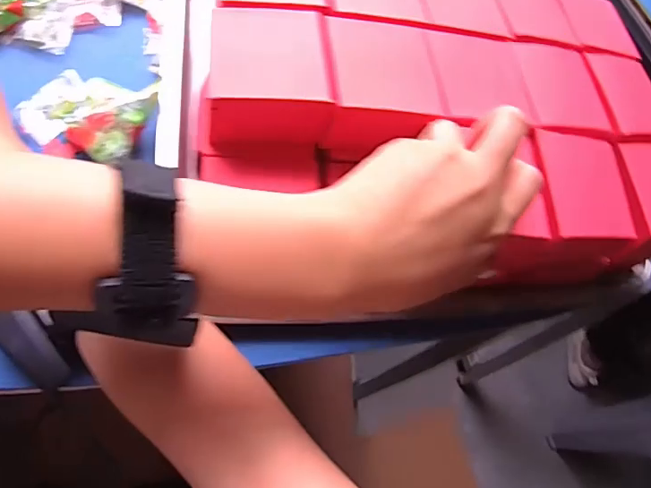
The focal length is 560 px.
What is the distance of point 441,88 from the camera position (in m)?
0.314

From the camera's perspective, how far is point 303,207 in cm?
20.9

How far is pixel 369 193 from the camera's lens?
224 mm

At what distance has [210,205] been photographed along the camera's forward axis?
19.2 cm

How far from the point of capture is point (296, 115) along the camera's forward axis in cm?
29.6

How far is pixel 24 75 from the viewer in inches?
14.05

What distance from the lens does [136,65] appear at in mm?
384

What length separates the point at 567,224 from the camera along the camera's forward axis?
0.302 metres
